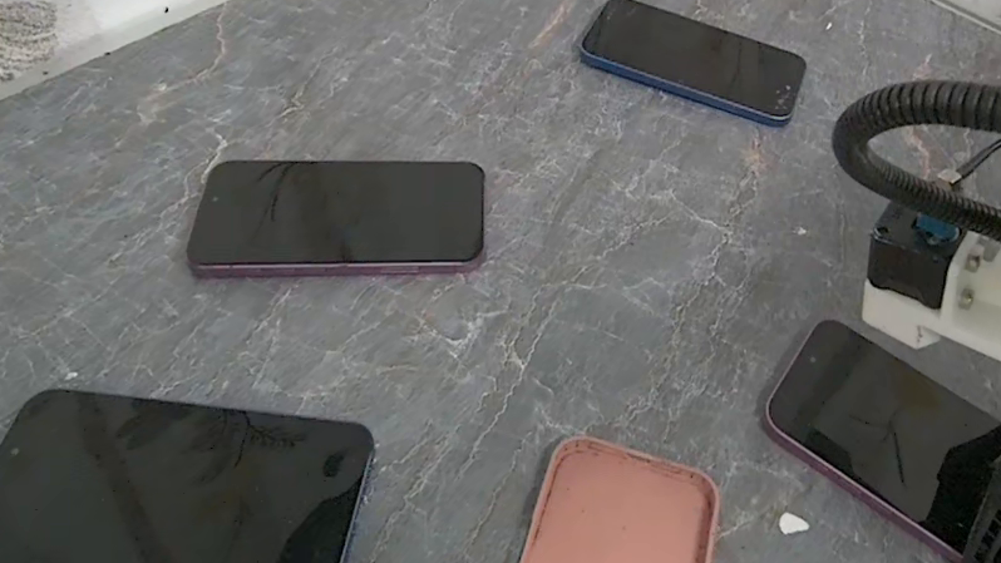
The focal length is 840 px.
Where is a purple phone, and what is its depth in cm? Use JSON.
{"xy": [286, 217], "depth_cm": 43.6}
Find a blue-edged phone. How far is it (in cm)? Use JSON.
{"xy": [662, 50], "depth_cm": 56.5}
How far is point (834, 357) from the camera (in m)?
0.416
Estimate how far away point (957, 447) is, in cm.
38.8
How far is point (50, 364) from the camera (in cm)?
37.7
